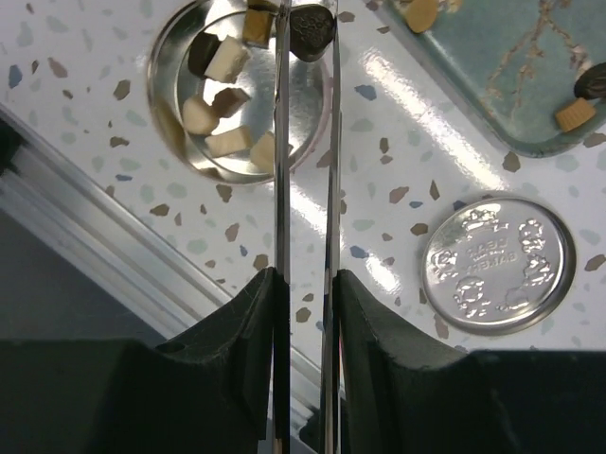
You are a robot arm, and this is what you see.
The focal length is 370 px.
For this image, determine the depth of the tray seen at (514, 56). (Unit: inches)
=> 11.6 in
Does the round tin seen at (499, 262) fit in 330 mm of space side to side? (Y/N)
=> Y
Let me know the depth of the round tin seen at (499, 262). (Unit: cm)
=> 34.8 cm
